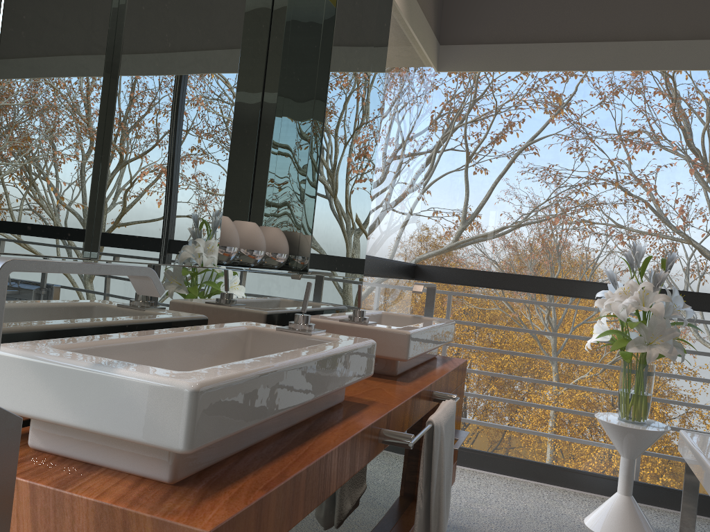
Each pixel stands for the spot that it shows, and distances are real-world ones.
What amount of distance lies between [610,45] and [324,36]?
6.20 ft

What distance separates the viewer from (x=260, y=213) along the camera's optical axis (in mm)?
2058

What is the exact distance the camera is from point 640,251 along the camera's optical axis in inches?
106

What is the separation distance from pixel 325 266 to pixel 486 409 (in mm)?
51907

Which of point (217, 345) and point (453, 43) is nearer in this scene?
point (217, 345)

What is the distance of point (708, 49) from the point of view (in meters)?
3.04

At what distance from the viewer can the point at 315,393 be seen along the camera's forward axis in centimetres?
111

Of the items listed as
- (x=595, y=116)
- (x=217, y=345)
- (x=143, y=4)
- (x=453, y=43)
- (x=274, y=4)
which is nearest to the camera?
(x=143, y=4)

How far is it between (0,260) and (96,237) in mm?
493

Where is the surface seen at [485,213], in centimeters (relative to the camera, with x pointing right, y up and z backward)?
(119, 42, -563)

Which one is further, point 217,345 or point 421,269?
point 421,269

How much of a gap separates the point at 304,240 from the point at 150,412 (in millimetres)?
1268

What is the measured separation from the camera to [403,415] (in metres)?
1.50

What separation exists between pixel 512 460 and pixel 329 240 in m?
1.87

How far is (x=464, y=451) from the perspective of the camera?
11.1 ft

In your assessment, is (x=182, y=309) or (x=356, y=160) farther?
(x=356, y=160)

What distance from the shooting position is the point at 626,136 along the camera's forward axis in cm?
1266

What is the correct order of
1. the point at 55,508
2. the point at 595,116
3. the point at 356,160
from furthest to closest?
the point at 595,116 → the point at 356,160 → the point at 55,508

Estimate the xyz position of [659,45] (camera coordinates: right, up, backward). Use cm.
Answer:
(154, 109, -312)

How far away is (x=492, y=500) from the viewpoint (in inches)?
114

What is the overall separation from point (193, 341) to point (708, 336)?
1698cm

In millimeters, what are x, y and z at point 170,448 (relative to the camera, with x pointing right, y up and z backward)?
(-223, -229, -746)

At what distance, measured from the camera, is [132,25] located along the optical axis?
112cm
